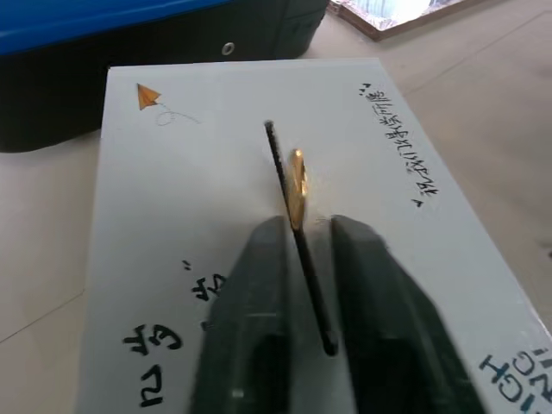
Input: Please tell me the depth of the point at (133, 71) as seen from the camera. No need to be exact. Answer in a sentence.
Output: From the viewpoint of this photo, the point at (133, 71) is 136 millimetres away.
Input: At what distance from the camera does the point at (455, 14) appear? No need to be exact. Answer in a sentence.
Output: The camera is separated from the point at (455, 14) by 483 millimetres.
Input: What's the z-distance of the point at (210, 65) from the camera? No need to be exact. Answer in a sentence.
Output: From the lens, the point at (210, 65) is about 140 millimetres away.
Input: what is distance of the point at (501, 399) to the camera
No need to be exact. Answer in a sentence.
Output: Looking through the camera, the point at (501, 399) is about 86 millimetres away.
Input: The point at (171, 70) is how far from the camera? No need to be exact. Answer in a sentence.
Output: The depth of the point at (171, 70) is 138 millimetres.
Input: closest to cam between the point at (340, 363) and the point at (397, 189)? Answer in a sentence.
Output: Of the point at (340, 363) and the point at (397, 189), the lower depth value goes to the point at (340, 363).
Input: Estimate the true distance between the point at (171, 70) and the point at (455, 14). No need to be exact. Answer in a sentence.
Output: The actual distance between the point at (171, 70) and the point at (455, 14) is close to 508 millimetres.
